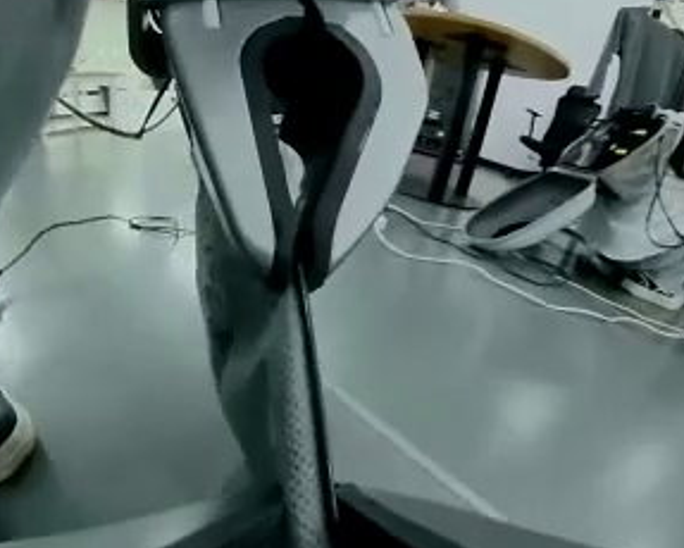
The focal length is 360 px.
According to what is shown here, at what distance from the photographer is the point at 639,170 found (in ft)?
2.906

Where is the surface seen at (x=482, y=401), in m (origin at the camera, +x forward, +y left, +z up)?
(0.507, -0.216, -0.190)

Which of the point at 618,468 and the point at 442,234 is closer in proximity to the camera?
the point at 618,468

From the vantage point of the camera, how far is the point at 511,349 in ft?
2.101

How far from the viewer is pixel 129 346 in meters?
0.494

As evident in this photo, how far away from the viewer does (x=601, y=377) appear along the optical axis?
23.80 inches

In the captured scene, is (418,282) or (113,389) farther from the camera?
(418,282)

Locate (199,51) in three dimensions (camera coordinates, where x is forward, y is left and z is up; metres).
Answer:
(0.104, 0.045, 0.074)

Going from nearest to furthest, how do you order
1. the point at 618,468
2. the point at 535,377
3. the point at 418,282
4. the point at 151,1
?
the point at 151,1, the point at 618,468, the point at 535,377, the point at 418,282

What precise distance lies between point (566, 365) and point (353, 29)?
70.6 cm

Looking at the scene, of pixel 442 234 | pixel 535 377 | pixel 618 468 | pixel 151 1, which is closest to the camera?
pixel 151 1

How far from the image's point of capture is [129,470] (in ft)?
1.069

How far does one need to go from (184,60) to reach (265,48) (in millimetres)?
29

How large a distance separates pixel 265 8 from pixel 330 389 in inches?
17.90

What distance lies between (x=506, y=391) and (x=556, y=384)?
119 mm

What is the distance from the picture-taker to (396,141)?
0.407 ft

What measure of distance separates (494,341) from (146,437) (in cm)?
60.1

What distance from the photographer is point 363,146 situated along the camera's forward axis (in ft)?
0.393

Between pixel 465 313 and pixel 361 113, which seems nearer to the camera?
pixel 361 113

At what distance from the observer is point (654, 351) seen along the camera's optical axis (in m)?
0.730

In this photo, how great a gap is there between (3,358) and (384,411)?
589 millimetres

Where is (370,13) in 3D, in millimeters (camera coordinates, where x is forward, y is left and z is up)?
(129, -12, 104)

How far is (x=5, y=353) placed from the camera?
42.2 centimetres
